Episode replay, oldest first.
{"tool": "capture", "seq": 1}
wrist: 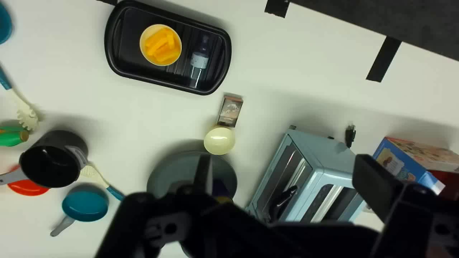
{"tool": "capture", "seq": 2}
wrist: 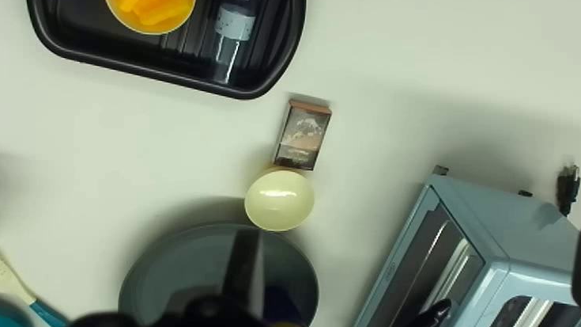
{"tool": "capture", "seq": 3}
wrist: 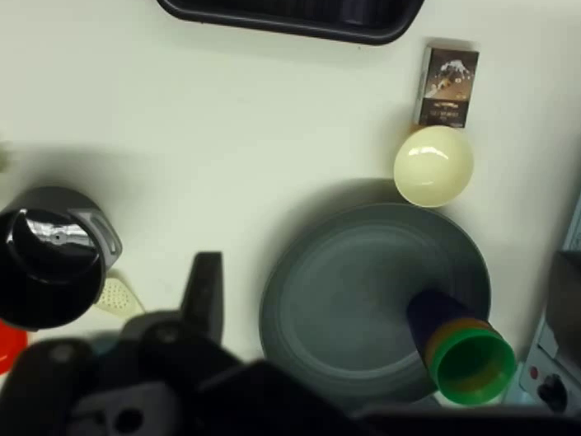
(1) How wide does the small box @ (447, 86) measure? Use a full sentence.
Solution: The span of the small box @ (447, 86) from edge to edge is 5.1 centimetres.
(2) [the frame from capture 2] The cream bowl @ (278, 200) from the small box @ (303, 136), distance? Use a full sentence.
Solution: The segment joining the cream bowl @ (278, 200) and the small box @ (303, 136) has a length of 8.4 centimetres.
